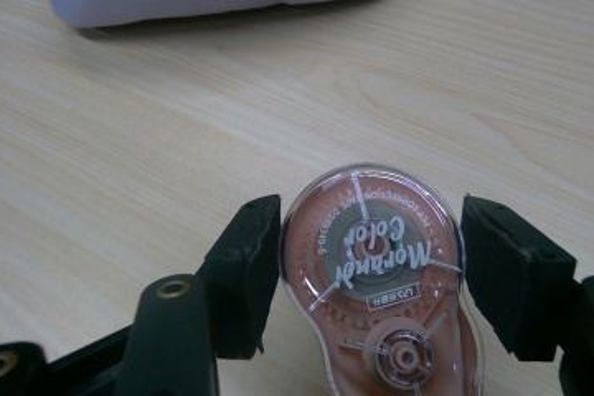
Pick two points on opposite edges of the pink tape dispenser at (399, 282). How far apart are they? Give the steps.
Actual span ≈ 3.9 cm
Edge pixels: (295, 301), (462, 271)
Span in the image = √((462 − 295)² + (301 − 271)²) = 170 px
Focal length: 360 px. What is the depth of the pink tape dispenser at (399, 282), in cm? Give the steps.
Distance from the camera = focal length × actual span ÷ span in the image = 360 × 3.9 ÷ 170 = 8.3 cm
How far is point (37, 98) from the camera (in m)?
0.202
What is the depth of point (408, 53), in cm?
21.9
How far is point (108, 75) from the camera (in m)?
0.211
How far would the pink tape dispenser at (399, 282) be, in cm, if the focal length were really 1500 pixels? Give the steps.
Distance from the camera = focal length × actual span ÷ span in the image = 1500 × 3.9 ÷ 170 = 34.4 cm
